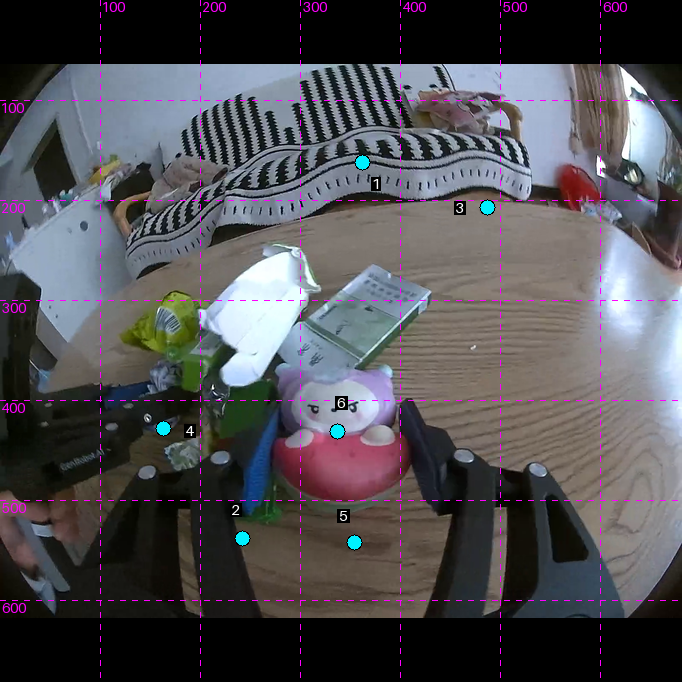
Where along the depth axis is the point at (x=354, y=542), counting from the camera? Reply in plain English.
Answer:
The point at (x=354, y=542) sits about 9.4 cm away.
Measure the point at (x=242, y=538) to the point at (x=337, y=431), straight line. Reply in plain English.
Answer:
Close to 8.4 cm.
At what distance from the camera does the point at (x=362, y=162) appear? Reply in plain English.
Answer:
64.3 cm, roughly.
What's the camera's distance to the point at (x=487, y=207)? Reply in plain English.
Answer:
It's 27.8 cm away.
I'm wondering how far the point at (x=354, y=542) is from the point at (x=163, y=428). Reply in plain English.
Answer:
Around 14.2 cm, point to point.
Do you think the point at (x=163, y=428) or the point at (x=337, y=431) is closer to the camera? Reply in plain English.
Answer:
The point at (x=337, y=431) is the nearer one.
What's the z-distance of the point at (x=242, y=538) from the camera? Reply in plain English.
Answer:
About 10.1 cm from the camera.
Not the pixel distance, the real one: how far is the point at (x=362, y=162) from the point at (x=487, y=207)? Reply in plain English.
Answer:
About 52.7 cm, straight-line.
